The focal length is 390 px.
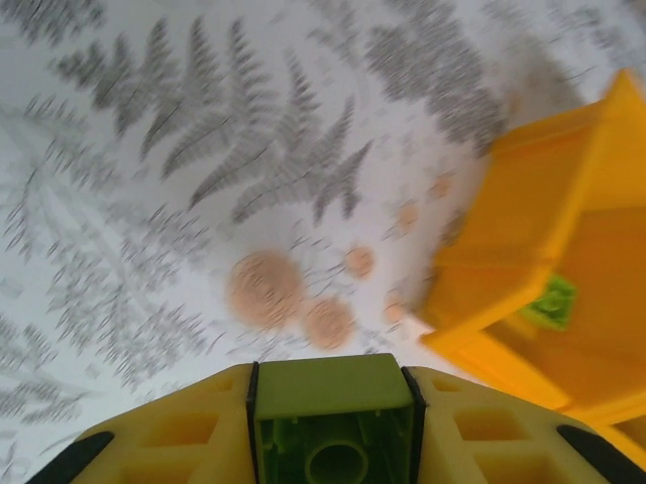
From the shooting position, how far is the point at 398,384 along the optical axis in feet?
0.264

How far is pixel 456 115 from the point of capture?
0.264m

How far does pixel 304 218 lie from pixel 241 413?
15.2cm

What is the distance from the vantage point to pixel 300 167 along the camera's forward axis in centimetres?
21.4

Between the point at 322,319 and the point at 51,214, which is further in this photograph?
the point at 322,319

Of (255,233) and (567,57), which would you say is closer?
(255,233)

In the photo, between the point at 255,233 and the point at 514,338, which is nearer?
the point at 255,233

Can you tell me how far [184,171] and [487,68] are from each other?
0.222 meters

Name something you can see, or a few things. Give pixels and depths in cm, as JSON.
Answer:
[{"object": "lime green lego", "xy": [333, 413], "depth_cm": 8.0}]

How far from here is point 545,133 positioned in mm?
234

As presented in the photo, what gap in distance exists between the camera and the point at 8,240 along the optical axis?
0.159 m

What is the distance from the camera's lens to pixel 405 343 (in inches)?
9.43

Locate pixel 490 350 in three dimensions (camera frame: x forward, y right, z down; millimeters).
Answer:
(211, 88, 58)

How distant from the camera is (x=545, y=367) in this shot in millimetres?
266

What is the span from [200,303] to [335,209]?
8.8cm

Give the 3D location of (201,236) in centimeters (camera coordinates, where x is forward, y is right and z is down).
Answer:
(19.1, -6.1, -0.3)

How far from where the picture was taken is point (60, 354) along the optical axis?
0.542 feet

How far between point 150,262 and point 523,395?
8.61 inches
